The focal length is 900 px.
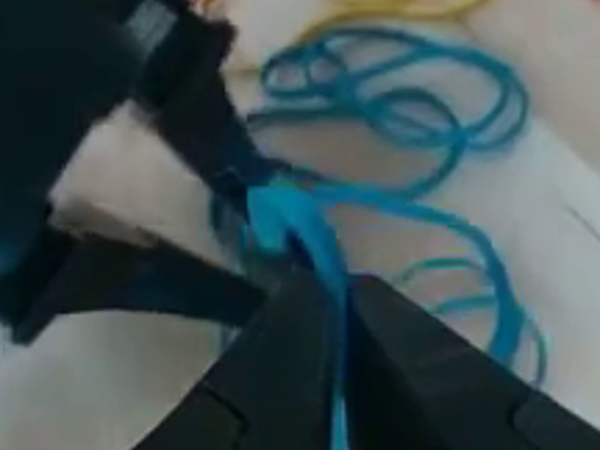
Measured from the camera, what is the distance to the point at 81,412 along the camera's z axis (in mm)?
248

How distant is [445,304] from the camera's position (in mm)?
231

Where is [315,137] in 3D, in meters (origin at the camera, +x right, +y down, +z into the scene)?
(0.004, -0.025, 0.258)

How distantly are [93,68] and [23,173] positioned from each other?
0.78 inches

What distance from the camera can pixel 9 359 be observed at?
0.260 meters

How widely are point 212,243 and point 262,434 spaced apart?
0.190 metres

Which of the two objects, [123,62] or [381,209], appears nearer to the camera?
[123,62]

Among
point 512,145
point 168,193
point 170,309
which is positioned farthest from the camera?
point 168,193

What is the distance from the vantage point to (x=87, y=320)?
0.843 ft

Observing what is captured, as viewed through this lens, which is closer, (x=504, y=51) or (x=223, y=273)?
(x=223, y=273)

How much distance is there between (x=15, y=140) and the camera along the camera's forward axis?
13.6 centimetres

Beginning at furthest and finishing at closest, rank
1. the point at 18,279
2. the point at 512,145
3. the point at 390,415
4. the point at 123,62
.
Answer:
the point at 512,145 → the point at 18,279 → the point at 123,62 → the point at 390,415

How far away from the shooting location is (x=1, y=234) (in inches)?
5.50

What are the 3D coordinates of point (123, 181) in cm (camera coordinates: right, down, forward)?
(-5.4, -1.3, 27.1)

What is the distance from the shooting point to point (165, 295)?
209mm

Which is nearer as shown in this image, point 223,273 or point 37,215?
point 37,215

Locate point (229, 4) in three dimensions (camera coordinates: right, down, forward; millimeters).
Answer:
(-23, -71, 283)

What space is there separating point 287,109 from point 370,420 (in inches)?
7.18

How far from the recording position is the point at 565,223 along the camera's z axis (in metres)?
0.230

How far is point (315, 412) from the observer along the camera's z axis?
0.234 feet

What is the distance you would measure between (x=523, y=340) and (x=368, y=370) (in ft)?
0.469

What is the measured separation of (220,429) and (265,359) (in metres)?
0.013
